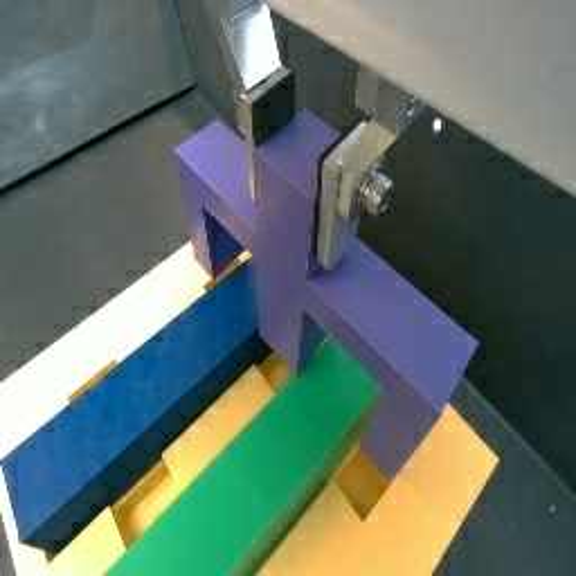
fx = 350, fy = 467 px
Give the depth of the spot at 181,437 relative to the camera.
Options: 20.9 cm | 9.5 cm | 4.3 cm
20.9 cm
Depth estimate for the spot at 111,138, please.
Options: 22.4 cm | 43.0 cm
43.0 cm
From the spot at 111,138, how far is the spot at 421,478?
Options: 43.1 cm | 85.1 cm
43.1 cm
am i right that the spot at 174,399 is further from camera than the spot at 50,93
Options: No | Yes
No
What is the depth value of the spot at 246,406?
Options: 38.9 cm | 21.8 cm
21.8 cm
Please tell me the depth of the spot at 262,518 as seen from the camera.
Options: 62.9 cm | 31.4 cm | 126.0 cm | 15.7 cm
15.7 cm
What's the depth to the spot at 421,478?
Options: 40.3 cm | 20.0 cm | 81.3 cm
20.0 cm
